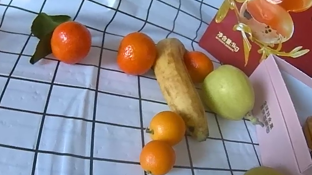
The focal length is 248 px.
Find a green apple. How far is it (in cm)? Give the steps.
Pixel: (228, 92)
Edge pixels: (221, 65), (233, 120)
Size in pixels = sqrt((233 - 221)^2 + (120 - 65)^2) = 56 px
Physical size: about 6.4 cm
Distance from the camera = focal length * physical size / size in pixels = 248 * 6.4 / 56 = 28.3 cm
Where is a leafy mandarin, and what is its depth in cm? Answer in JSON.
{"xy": [71, 42], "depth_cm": 22.3}
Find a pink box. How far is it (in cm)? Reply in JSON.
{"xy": [281, 117], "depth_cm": 27.1}
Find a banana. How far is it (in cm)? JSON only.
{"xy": [181, 88], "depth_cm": 24.8}
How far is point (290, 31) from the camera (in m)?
0.321
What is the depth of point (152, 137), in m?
0.220
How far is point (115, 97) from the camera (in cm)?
24.8
